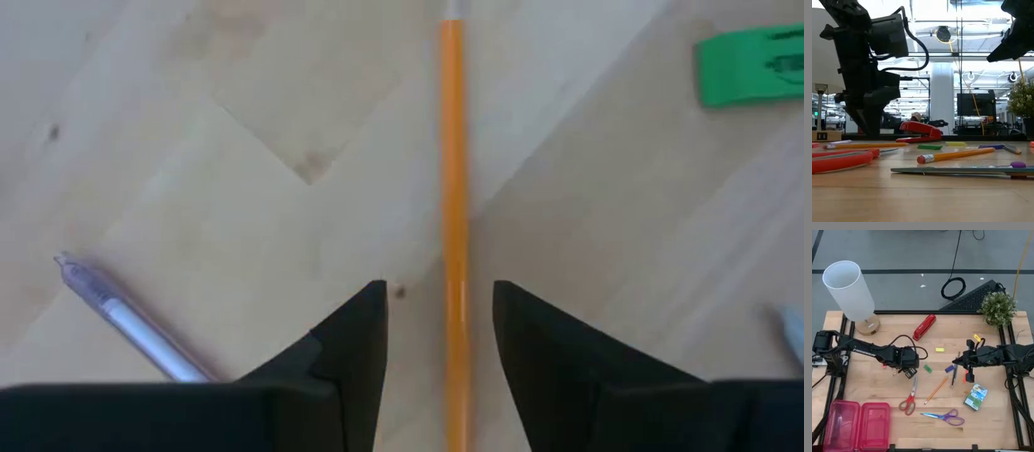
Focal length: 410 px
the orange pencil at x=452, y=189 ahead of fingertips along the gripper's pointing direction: 2 cm
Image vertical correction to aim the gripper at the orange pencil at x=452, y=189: up
